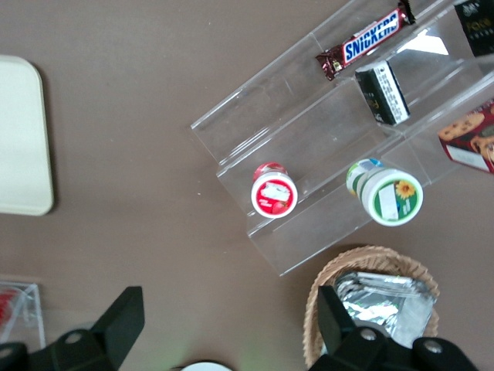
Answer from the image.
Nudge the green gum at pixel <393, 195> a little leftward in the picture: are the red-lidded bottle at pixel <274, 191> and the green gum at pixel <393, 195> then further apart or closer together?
Closer together.

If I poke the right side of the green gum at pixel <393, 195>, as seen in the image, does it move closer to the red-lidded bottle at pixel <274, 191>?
Yes.

